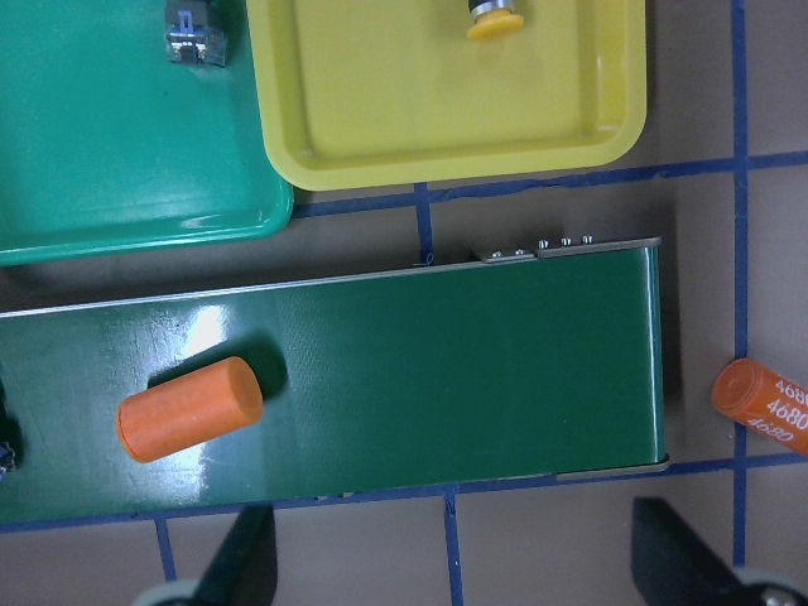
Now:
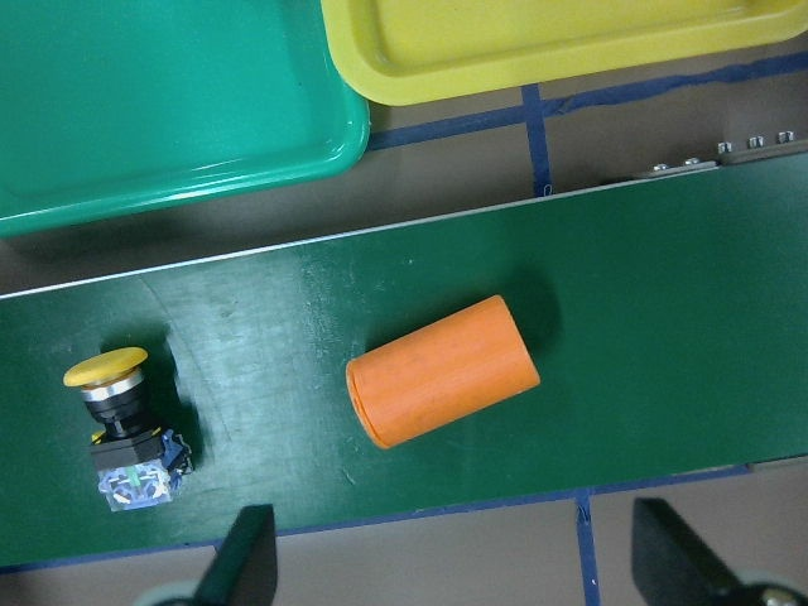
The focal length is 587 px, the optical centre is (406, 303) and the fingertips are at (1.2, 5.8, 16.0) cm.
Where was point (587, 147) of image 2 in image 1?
[461, 227]
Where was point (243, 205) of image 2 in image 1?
[191, 255]
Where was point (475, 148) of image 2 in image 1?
[376, 222]
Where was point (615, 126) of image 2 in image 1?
[483, 214]
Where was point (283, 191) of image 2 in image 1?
[222, 246]
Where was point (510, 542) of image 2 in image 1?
[392, 528]
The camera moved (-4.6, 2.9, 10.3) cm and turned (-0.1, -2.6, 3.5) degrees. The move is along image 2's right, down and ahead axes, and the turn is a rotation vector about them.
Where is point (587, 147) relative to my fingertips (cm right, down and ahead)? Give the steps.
In image 1: (461, 227)
Lens distortion: small
Without the rotation = (461, 227) rotated by (0.1, 2.6, -3.5) degrees = (483, 222)
Shift in x = 483 − 587 = -104 px
Pixels from centre = 483 − 406 = 77 px
Depth = (focal length × move right − pixels from centre × move ahead) / shift = (587 × (-4.6) − 77 × 10.3) / (-104) = (-2700.2 − 793.1) / (-104) = -3493.3 / (-104) = 33.6 cm
Right of the camera = (x − centre x) × depth / focal length = (587 − 406) × 33.6 / 587 = 10.4 cm
Down from the camera = (y − centre y) × depth / focal length = (147 − 303) × 33.6 / 587 = -8.9 cm
Offset = (right, down, depth) − fingertips = (10.4, -8.9, 33.6) − (1.2, 5.8, 16.0) = (9.2, -14.7, 17.6) cm
Between the fingers? no
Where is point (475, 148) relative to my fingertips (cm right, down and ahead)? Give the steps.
In image 1: (376, 222)
Lens distortion: small
Without the rotation = (376, 222) rotated by (0.1, 2.6, -3.5) degrees = (398, 222)
Shift in x = 398 − 475 = -77 px
Pixels from centre = 398 − 406 = -8 px
Depth = (focal length × move right − pixels from centre × move ahead) / shift = (587 × (-4.6) − (-8) × 10.3) / (-77) = (-2700.2 − (-82.4)) / (-77) = -2617.8 / (-77) = 34.0 cm
Right of the camera = (x − centre x) × depth / focal length = (475 − 406) × 34.0 / 587 = 4.0 cm
Down from the camera = (y − centre y) × depth / focal length = (148 − 303) × 34.0 / 587 = -9.0 cm
Offset = (right, down, depth) − fingertips = (4.0, -9.0, 34.0) − (1.2, 5.8, 16.0) = (2.8, -14.8, 18.0) cm
Between the fingers? no
